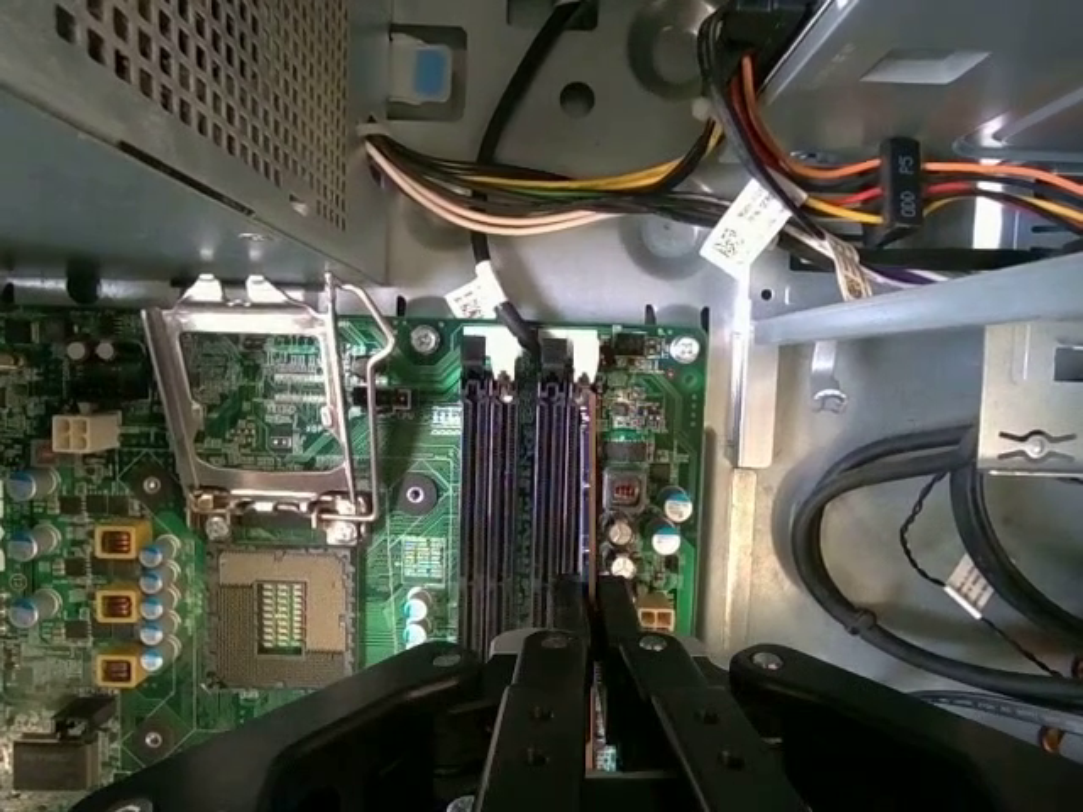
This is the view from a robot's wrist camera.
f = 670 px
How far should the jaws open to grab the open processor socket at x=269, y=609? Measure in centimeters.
4.0 centimeters
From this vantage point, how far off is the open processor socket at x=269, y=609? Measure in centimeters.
19.0 centimeters
